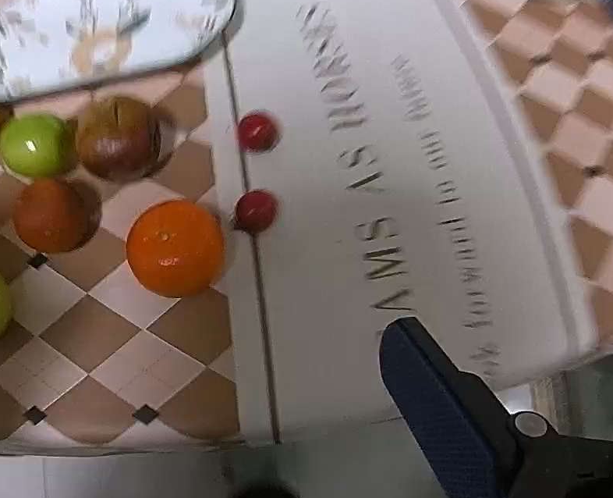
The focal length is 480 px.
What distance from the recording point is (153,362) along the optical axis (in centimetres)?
31.1

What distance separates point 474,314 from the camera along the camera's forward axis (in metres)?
0.331

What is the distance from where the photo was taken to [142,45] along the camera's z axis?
38.9 centimetres

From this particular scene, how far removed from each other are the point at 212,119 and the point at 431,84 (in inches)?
7.53

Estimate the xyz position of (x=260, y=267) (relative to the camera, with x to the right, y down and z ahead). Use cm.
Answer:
(-3.2, 1.3, 33.7)

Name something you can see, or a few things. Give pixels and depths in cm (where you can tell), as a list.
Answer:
- oval patterned glass tray [107,28]
- dull reddish-brown apple [120,137]: 31.6 cm
- large bright orange [175,248]: 28.9 cm

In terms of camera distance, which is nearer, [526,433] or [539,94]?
[526,433]

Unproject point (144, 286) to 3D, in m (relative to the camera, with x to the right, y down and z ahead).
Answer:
(-0.104, 0.025, 0.300)

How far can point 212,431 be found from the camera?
30.2 centimetres

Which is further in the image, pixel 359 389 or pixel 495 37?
pixel 495 37

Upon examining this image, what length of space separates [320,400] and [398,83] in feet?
0.850

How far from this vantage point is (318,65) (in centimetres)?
39.4

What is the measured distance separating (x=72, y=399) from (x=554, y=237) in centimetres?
37.8

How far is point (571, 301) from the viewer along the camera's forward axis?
335 mm

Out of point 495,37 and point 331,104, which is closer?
point 331,104

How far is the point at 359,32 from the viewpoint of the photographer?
1.339 feet

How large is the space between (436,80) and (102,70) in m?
0.294

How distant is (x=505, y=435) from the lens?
79 millimetres
